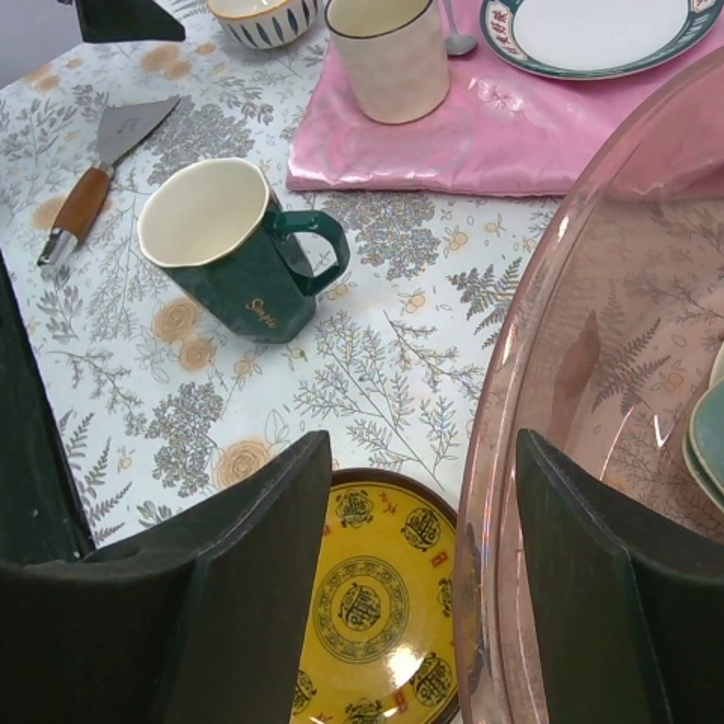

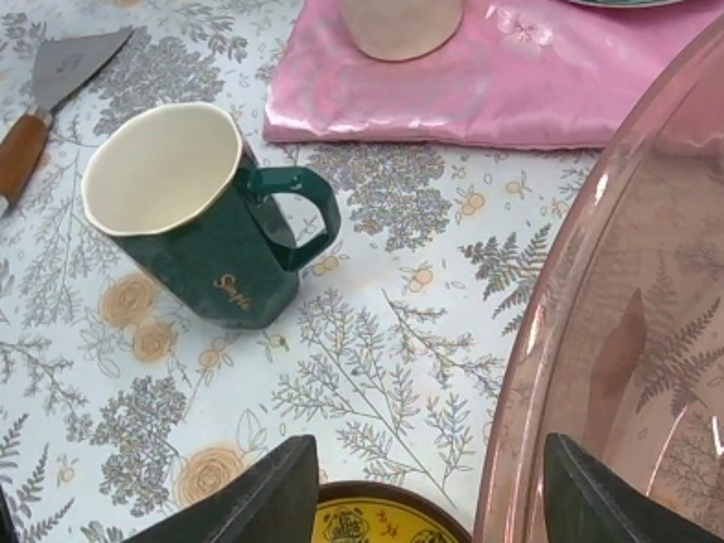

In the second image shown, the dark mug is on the left.
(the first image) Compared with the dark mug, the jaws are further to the right in the image.
